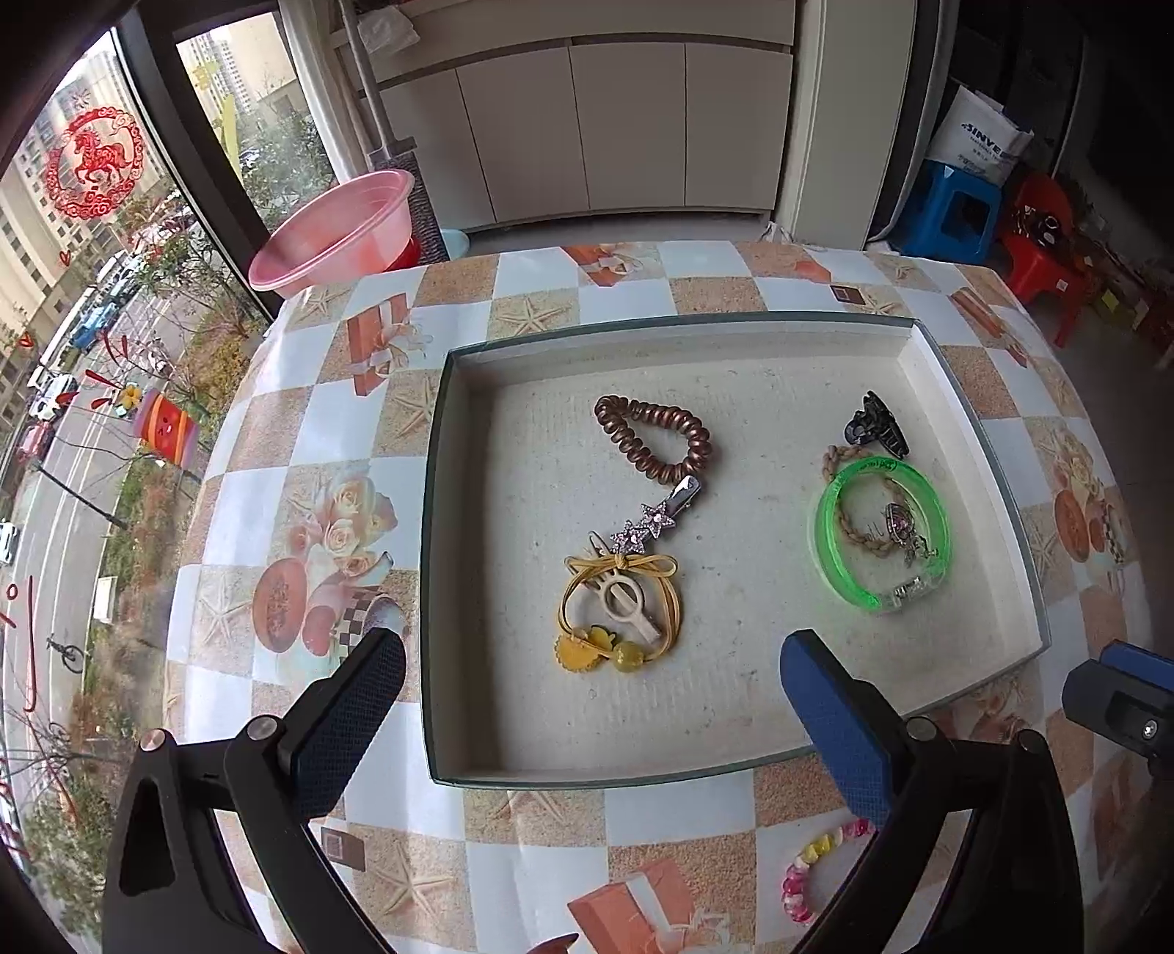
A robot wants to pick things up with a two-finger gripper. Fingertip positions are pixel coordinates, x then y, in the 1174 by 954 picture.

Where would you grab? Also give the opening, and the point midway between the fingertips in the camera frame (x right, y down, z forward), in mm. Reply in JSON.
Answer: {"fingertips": [[829, 465], [923, 615]], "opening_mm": 90, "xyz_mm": [139, 18, 187]}

